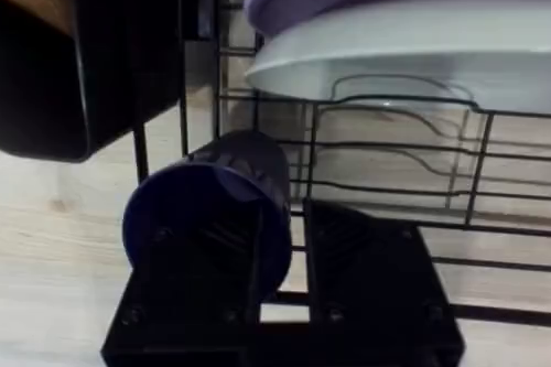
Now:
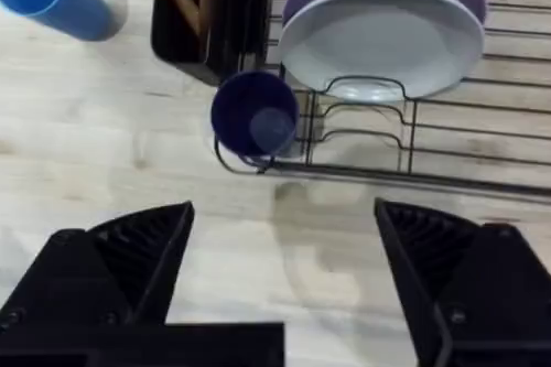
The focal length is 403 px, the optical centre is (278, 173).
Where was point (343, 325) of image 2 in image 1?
out of view
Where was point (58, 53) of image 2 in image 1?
out of view
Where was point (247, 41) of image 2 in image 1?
[188, 23]
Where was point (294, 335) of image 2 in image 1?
out of view
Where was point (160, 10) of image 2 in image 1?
out of view
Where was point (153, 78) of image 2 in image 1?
hidden
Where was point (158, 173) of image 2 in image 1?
[86, 217]
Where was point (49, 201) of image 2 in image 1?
out of view
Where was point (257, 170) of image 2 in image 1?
hidden
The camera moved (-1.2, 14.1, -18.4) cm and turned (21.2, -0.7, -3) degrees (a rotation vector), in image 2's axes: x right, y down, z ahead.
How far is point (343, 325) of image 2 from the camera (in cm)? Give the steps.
In image 1: out of view, so can't triangulate
Depth by eye ≈ 45.2 cm
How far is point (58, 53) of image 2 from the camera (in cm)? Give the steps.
In image 1: out of view, so can't triangulate
Depth by eye ≈ 48.9 cm
